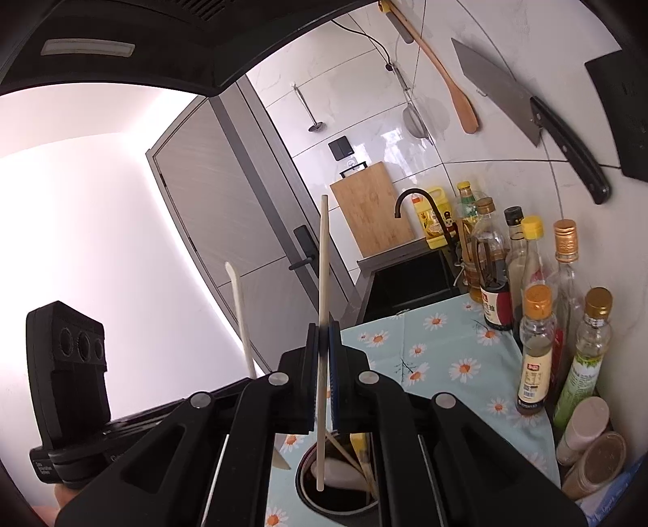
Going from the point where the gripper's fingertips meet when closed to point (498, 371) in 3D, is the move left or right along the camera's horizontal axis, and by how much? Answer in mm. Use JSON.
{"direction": "right", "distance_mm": 307}

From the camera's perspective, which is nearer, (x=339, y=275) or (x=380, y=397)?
(x=380, y=397)

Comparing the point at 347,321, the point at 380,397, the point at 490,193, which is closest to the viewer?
the point at 380,397

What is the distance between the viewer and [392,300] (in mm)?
1069

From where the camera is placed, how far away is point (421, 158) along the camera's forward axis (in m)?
0.910

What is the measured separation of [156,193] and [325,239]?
177.3 centimetres

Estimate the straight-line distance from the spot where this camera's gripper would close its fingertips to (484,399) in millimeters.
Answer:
354

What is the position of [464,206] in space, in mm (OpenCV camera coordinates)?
(360, -159, 541)

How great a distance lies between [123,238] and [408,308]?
1582 mm

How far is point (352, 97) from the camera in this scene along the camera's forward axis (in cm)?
88.1

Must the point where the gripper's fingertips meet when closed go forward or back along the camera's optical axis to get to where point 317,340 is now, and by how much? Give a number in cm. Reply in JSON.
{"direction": "back", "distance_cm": 1.9}

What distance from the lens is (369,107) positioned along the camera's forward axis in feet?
2.889

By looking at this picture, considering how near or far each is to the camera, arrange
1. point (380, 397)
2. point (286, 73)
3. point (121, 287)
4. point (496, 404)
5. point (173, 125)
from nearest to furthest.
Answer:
point (380, 397), point (496, 404), point (286, 73), point (121, 287), point (173, 125)

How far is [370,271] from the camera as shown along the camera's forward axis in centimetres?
109.6

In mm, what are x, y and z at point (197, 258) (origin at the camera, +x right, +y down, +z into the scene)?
(-821, -71, 1499)

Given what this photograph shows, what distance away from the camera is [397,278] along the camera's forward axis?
1.046 m

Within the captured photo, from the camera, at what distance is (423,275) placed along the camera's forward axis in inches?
39.70

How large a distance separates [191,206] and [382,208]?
1.131 metres

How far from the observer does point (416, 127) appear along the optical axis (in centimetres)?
76.2

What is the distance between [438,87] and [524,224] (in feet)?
1.413

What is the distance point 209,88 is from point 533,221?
24.25 inches

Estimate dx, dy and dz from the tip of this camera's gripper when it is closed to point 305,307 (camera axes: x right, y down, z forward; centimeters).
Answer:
(-9.6, 17.8, 127.3)

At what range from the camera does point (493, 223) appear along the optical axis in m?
0.361

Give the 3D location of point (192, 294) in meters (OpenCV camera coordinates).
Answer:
(-0.855, 0.165, 1.485)

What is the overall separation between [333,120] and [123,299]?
4.649 ft

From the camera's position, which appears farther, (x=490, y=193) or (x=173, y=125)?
(x=173, y=125)
